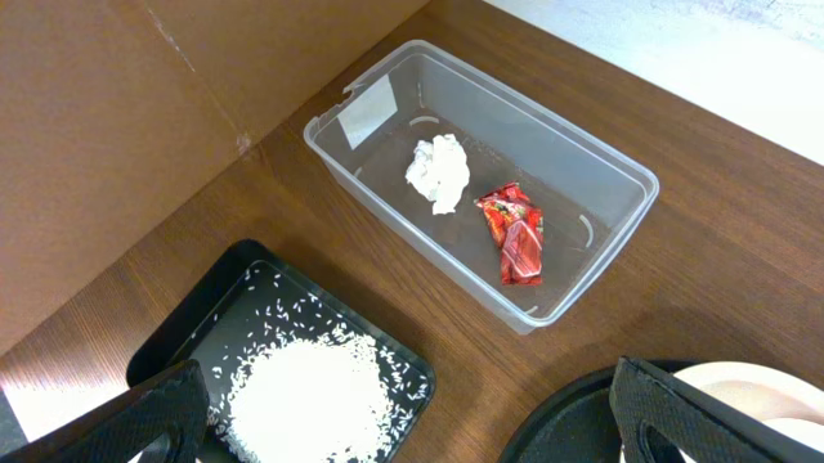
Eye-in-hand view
The gripper's remaining advance to be level with the white sticker at (374, 108) is 17.6 in.
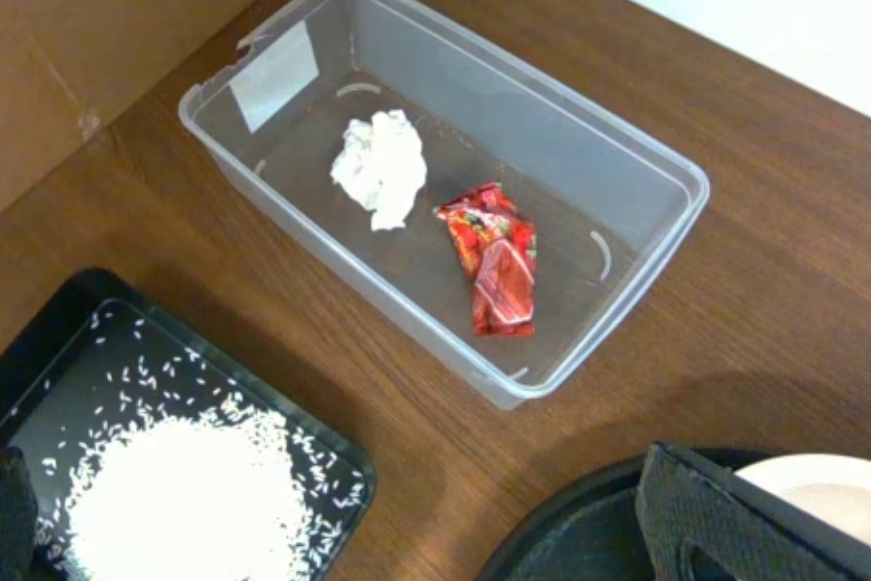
The gripper's remaining advance to be level with the red wrapper at (491, 229) is 13.2 in.
